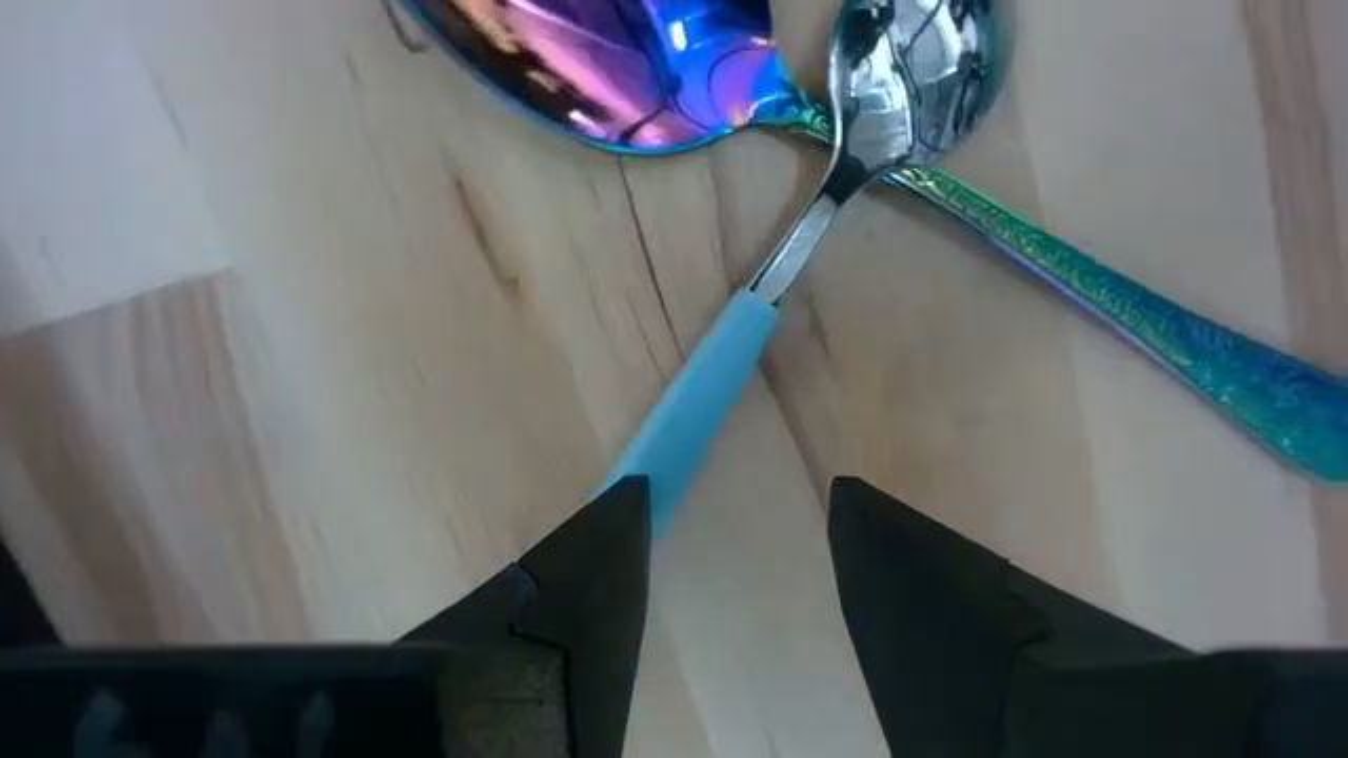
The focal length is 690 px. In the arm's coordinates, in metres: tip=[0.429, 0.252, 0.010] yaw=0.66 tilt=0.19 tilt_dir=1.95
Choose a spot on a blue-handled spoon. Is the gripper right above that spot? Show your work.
Blue-handled spoon: pixel (696, 390)
Going straight down, the gripper lands at: (734, 482)
Offset right in the picture ≈ -0.007 m
Offset up in the picture ≈ 0.018 m
Picture right, in the arm's axes = (cos(yaw), sin(yaw)) = (cos(0.66), sin(0.66)) = (0.790, 0.613)
Picture up, in the arm's axes = (-sin(yaw), cos(yaw)) = (-0.613, 0.790)
Move = offset right × picture right + offset up × picture up = -0.007 × (0.790, 0.613) + 0.018 × (-0.613, 0.790) = (-0.017, 0.010) m
Goal = tip + move = (0.429, 0.252) + (-0.017, 0.010) = (0.412, 0.262) m
Distance to move = √((-0.017)² + 0.010²) = 0.01972 m
Lined up (within 0.02 m)? 0.01972 < 0.02, so yes
